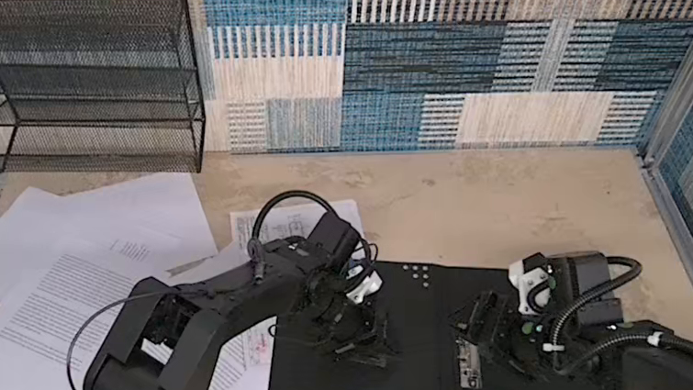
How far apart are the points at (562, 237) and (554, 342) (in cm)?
44.8
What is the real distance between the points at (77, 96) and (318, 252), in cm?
56.2
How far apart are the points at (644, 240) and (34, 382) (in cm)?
95.5
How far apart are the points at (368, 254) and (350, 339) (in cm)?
11.2
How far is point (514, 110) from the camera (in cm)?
121.4
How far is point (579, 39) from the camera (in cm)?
110.9
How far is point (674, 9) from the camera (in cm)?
105.9
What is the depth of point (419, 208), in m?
1.166
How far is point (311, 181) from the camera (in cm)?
121.0
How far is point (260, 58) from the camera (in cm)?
112.3
